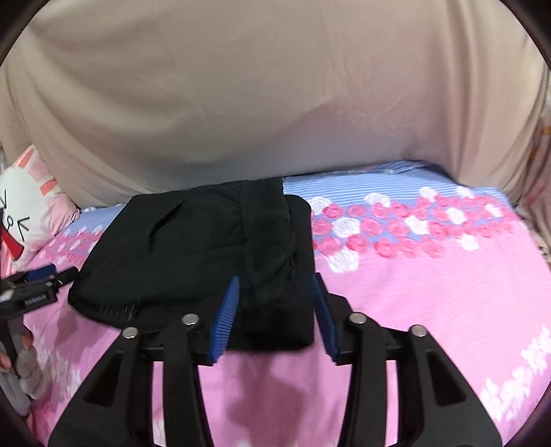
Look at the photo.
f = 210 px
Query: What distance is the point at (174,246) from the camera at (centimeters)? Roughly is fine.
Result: 20 cm
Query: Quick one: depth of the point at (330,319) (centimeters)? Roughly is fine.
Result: 8 cm
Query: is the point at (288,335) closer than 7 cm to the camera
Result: no
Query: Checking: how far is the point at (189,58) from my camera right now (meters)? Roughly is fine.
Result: 0.22 m
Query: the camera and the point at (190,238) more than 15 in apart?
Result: no
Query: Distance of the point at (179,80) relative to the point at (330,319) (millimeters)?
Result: 358 mm
